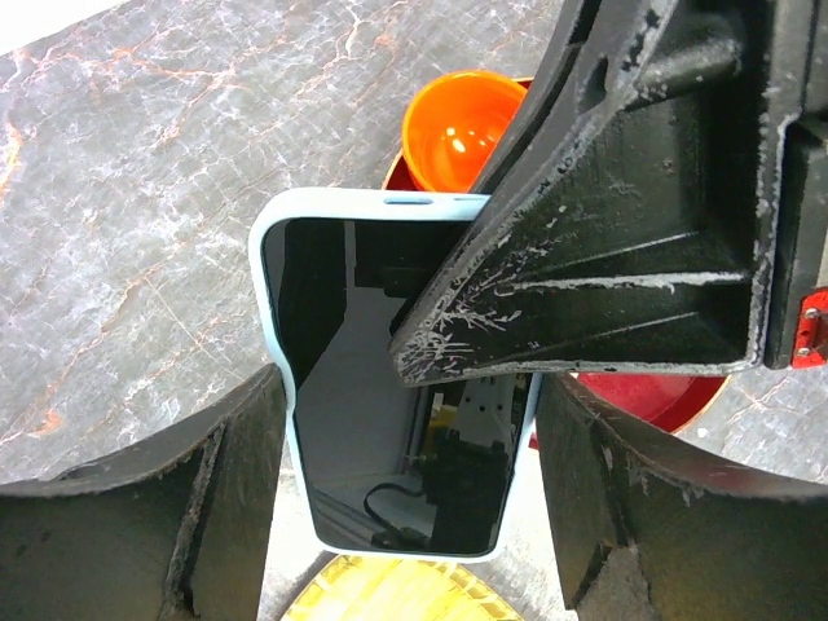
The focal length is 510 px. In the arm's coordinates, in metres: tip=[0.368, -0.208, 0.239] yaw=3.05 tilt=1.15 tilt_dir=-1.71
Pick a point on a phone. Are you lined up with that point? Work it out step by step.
Phone: at (406, 468)
Spot straight below the gripper: (415, 375)
Offset right in the image ≈ -0.002 m
Offset up in the image ≈ -0.027 m
Image right, in the arm's axes = (cos(yaw), sin(yaw)) = (cos(3.05), sin(3.05)) = (-0.996, 0.091)
Image up, in the arm's axes = (-sin(yaw), cos(yaw)) = (-0.091, -0.996)
Move = offset right · image right + offset up · image up = -0.002 · (-0.996, 0.091) + (-0.027) · (-0.091, -0.996) = (0.004, 0.027) m
New position = tip + move = (0.368, -0.208) + (0.004, 0.027) = (0.372, -0.181) m
Length of the move = √(0.004² + 0.027²) = 0.027 m
Lined up (within 0.02 m)? 0.027 ≥ 0.02, so no
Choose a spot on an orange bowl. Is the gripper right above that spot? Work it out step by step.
Orange bowl: at (456, 122)
Spot straight below the gripper: (415, 375)
Offset right in the image ≈ 0.046 m
Offset up in the image ≈ 0.213 m
Image right, in the arm's axes = (cos(yaw), sin(yaw)) = (cos(3.05), sin(3.05)) = (-0.996, 0.091)
Image up, in the arm's axes = (-sin(yaw), cos(yaw)) = (-0.091, -0.996)
Move = offset right · image right + offset up · image up = 0.046 · (-0.996, 0.091) + 0.213 · (-0.091, -0.996) = (-0.065, -0.208) m
New position = tip + move = (0.368, -0.208) + (-0.065, -0.208) = (0.303, -0.416) m
Length of the move = √((-0.065)² + (-0.208)²) = 0.218 m
Lined up (within 0.02 m)? 0.218 ≥ 0.02, so no
